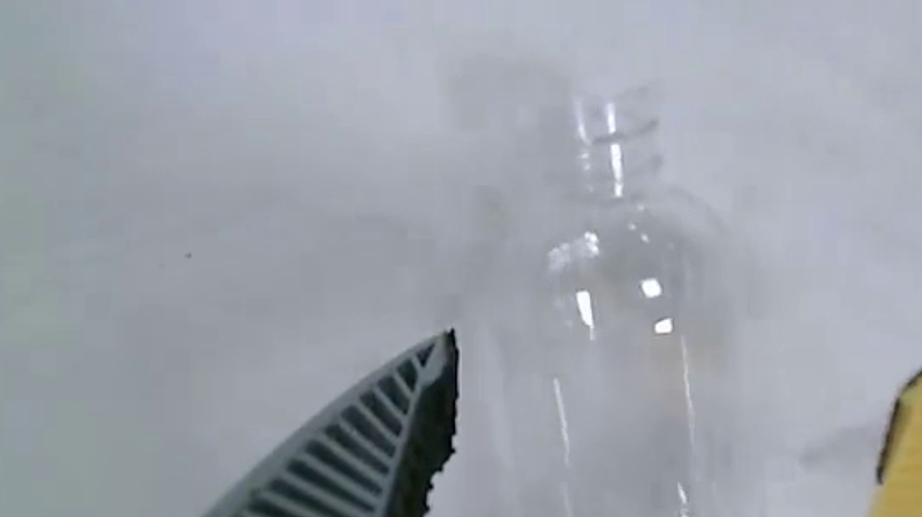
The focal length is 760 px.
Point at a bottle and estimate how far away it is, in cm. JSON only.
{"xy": [629, 479], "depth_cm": 15.9}
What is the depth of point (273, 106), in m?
0.148
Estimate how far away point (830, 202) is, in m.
0.142
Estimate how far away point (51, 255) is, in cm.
16.0
